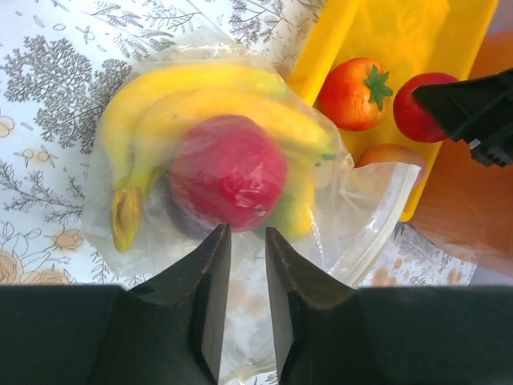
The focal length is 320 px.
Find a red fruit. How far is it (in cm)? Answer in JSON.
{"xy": [228, 170], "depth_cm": 18.2}
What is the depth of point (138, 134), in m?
0.222
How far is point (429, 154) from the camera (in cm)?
42.4
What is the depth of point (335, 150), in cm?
24.8
